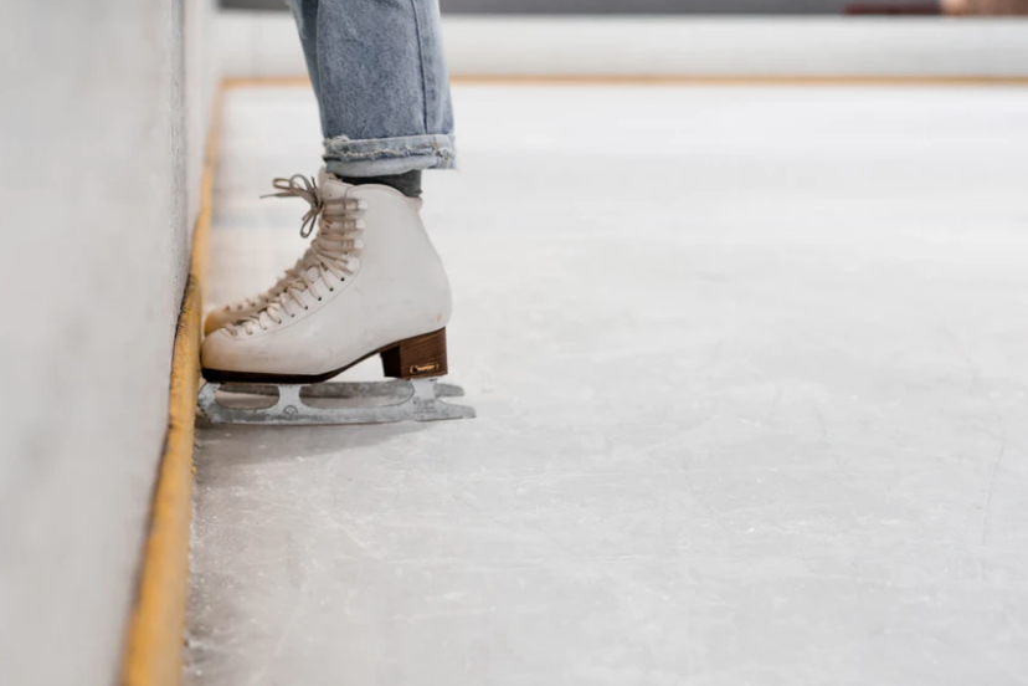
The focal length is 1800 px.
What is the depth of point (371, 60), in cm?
175.8
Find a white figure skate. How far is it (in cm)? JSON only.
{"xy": [339, 320], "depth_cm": 177.9}
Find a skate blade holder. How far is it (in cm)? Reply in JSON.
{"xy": [330, 404], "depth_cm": 185.6}
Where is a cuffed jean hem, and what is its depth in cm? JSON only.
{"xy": [387, 155], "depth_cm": 176.8}
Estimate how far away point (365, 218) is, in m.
1.788
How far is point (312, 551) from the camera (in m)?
1.474
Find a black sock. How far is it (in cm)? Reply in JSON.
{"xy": [390, 180], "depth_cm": 181.4}
